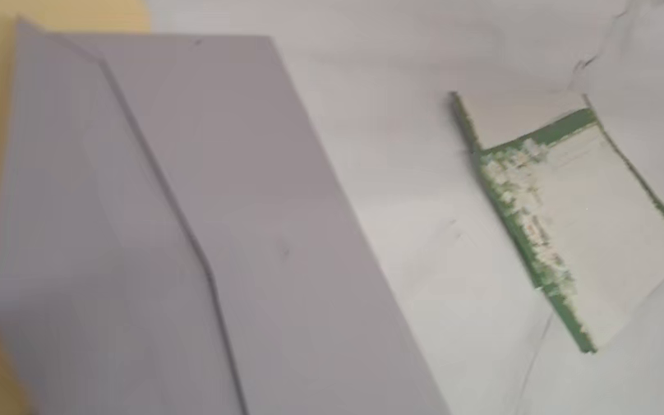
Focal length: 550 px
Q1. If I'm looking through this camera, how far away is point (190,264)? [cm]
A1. Approximately 21.8 cm.

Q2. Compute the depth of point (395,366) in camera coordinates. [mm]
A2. About 243 mm from the camera.

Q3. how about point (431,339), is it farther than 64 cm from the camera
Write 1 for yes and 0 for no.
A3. 0

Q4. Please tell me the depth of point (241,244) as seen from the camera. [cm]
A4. Estimated at 23.3 cm.

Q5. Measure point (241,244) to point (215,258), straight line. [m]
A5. ~0.013 m

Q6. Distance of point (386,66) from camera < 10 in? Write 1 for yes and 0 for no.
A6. 0

